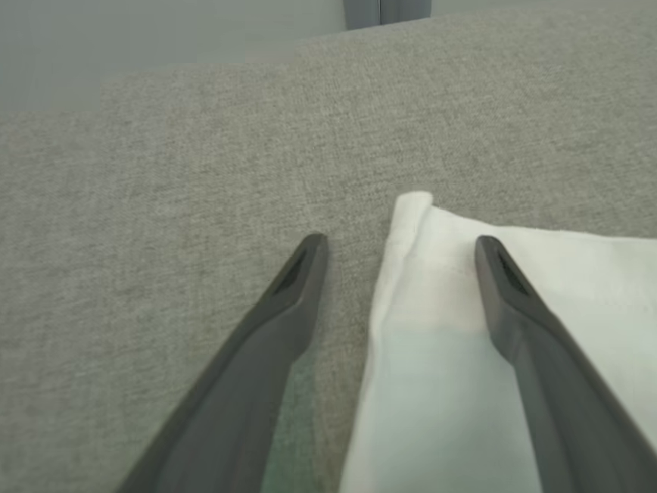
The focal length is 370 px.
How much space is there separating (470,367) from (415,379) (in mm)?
13

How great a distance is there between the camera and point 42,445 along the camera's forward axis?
9.7 cm

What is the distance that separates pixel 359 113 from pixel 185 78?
0.239 ft

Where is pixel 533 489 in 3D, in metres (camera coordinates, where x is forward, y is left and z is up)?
(0.070, -0.041, -0.050)

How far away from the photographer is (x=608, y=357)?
78mm

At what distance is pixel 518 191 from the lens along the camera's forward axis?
0.329ft

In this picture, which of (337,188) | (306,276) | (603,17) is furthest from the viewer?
(603,17)

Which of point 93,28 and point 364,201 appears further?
point 93,28

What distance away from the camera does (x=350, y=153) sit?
0.382ft

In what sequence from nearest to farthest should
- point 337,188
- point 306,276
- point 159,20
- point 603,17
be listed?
point 306,276 → point 337,188 → point 603,17 → point 159,20

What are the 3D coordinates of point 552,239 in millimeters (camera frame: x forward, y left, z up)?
(93, -62, 2)

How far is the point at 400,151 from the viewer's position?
0.372 ft

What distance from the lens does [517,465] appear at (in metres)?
0.07

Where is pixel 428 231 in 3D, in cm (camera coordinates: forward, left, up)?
(10.0, -2.8, 0.4)

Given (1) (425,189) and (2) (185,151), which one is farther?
(2) (185,151)

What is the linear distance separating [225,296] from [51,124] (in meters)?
0.10

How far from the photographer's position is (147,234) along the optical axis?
0.12m

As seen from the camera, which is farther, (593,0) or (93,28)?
(93,28)

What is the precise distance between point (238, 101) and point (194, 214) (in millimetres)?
48

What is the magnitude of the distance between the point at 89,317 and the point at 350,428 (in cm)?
7.5

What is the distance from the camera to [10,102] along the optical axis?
0.16 metres

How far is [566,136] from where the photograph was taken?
10.5 cm

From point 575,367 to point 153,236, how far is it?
0.365ft
